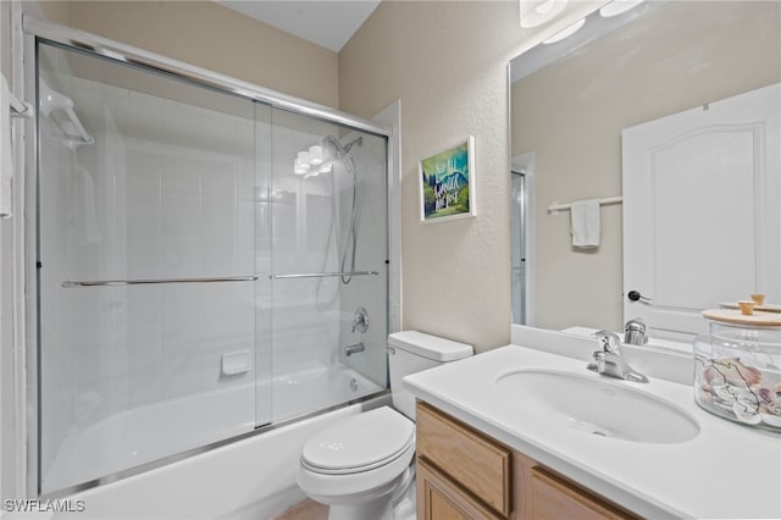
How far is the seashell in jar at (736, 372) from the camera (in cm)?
66.5
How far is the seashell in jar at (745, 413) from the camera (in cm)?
61.8
